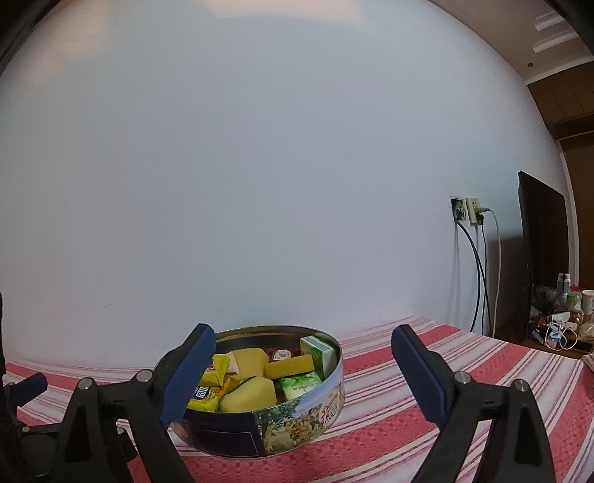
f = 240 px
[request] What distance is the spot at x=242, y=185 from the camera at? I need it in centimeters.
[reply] About 54.2 cm.
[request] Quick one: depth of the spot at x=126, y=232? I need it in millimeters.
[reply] 471 mm, roughly.
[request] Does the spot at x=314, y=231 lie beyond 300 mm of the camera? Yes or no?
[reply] Yes.
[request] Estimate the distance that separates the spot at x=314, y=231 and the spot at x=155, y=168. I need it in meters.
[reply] I get 0.422 m.
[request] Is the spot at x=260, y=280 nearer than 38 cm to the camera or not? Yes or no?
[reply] No.
